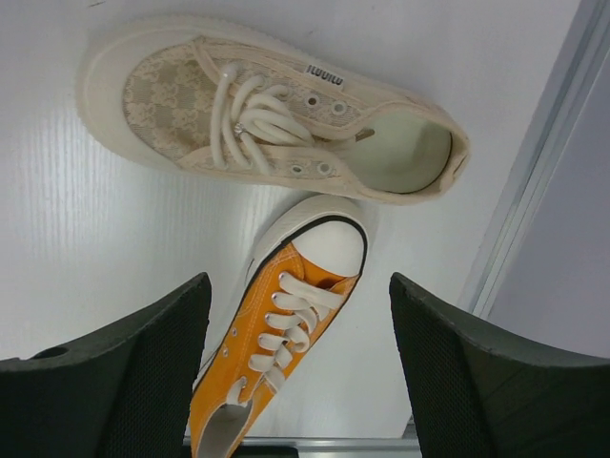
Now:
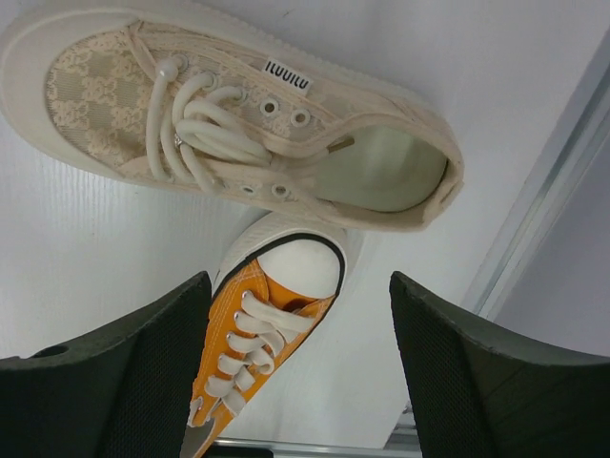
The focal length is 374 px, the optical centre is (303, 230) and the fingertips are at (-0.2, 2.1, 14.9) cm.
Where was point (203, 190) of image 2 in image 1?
[259, 171]
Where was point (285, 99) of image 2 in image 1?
[325, 94]
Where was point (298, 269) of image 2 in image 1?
[329, 249]
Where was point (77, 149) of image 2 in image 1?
[145, 144]
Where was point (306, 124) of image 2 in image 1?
[344, 112]
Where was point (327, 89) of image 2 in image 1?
[358, 85]
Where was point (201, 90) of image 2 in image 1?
[255, 89]
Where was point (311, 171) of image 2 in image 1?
[344, 154]
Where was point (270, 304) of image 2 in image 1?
[305, 282]
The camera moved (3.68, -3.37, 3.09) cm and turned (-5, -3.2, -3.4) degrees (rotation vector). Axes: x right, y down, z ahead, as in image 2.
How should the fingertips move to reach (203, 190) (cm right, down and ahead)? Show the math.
Same point in image 1: (259, 171)
Lens distortion: small
Without the rotation = (259, 171) rotated by (5, 3.2, 3.4) degrees = (284, 135)
Parallax in x = 284 - 203 = 81 px
Pixels from centre = 284 - 303 = -19 px
Depth = (focal length * move right - pixels from centre * move ahead) / parallax = (374 * 3.68 - (-19) * 3.09) / 81 = (1376.32 - (-58.71)) / 81 = 1435.03 / 81 = 17.7 cm
Right of the camera = (x - centre x) * depth / focal length = (203 - 303) * 17.7 / 374 = -4.7 cm
Down from the camera = (y - centre y) * depth / focal length = (190 - 230) * 17.7 / 374 = -1.9 cm
From the fingertips = (right, down, depth) - fingertips = (-4.7, -1.9, 17.7) - (-0.2, 2.1, 14.9) = (-4.5, -4.0, 2.8) cm
If I closed now, would that point be between the fingertips? no
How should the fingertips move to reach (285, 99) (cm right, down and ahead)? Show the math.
Same point in image 1: (325, 94)
Lens distortion: small
Without the rotation = (325, 94) rotated by (5, 3.2, 3.4) degrees = (357, 57)
Parallax in x = 357 - 285 = 72 px
Pixels from centre = 357 - 303 = 54 px
Depth = (focal length * move right - pixels from centre * move ahead) / parallax = (374 * 3.68 - 54 * 3.09) / 72 = (1376.32 - 166.86) / 72 = 1209.46 / 72 = 16.8 cm
Right of the camera = (x - centre x) * depth / focal length = (285 - 303) * 16.8 / 374 = -0.8 cm
Down from the camera = (y - centre y) * depth / focal length = (99 - 230) * 16.8 / 374 = -5.9 cm
From the fingertips = (right, down, depth) - fingertips = (-0.8, -5.9, 16.8) - (-0.2, 2.1, 14.9) = (-0.6, -8.0, 1.9) cm
If I closed now, would that point be between the fingertips? no
